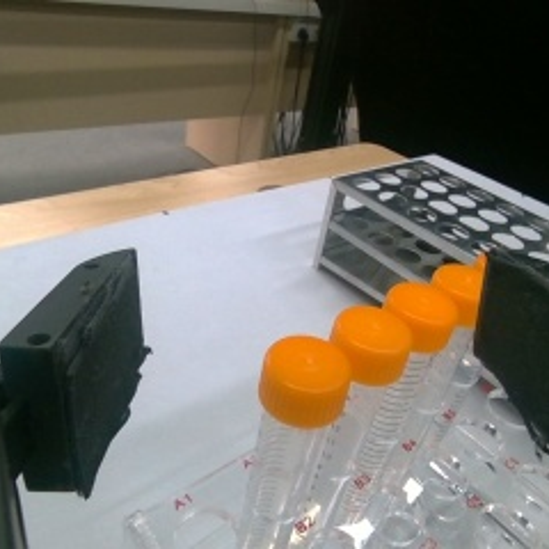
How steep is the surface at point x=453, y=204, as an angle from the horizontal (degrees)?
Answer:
2
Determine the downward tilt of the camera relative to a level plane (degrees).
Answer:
34
